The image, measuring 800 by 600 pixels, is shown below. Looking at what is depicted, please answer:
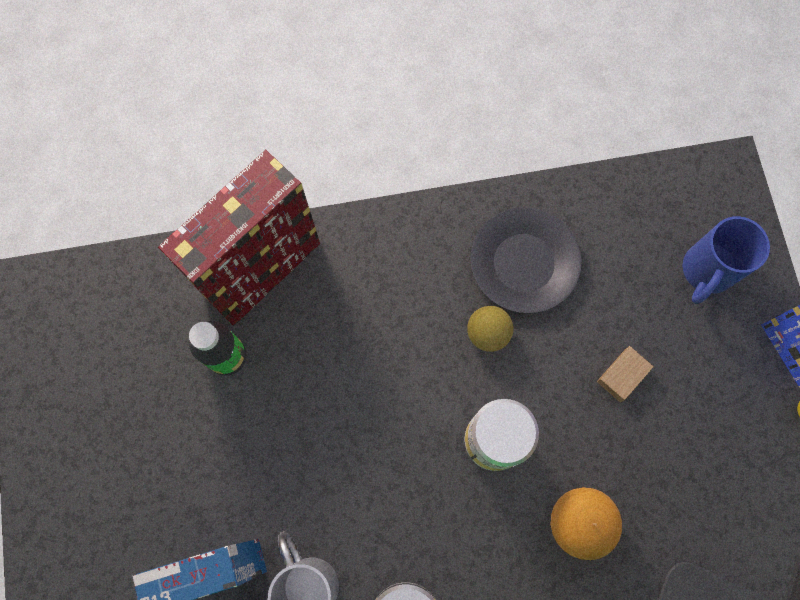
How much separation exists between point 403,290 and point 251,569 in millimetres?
384

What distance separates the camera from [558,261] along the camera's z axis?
102.9 centimetres

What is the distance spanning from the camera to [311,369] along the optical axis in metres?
1.001

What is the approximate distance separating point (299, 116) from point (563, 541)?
1287 mm

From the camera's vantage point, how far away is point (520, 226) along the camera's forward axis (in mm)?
1039

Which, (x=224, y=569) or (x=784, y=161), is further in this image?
(x=784, y=161)

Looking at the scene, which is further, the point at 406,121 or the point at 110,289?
the point at 406,121

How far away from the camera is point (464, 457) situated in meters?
0.973

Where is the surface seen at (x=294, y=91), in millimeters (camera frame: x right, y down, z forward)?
(-252, -499, 1902)

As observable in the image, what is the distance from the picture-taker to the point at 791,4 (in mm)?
1960

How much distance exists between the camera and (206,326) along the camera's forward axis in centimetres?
88.5

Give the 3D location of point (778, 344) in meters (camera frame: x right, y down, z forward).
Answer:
(0.474, 0.056, 0.995)

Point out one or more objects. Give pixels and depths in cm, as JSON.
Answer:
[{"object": "mug", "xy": [732, 249], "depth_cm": 102.3}, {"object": "can", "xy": [501, 435], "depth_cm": 87.1}]

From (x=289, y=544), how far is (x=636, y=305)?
20.54 inches

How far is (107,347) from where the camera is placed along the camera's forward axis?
1008mm

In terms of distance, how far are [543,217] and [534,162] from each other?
857 mm

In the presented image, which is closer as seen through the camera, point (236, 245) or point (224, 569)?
point (224, 569)

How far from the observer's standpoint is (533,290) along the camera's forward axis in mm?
1022
